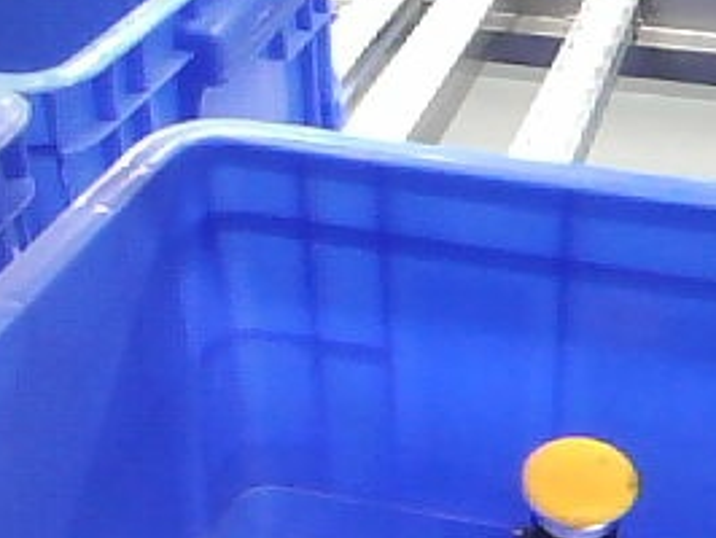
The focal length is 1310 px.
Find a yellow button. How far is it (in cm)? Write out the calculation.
Location: (580, 482)
Edges: (523, 482), (639, 482)
Span in pixels = 639 - 523 = 116 px
Real span ≈ 3.6 cm
Distance = focal length * real span / span in pixels = 1310 * 3.6 / 116 = 40.7 cm
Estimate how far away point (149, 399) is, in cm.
43.3
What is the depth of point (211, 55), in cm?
54.7
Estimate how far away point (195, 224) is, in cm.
43.7
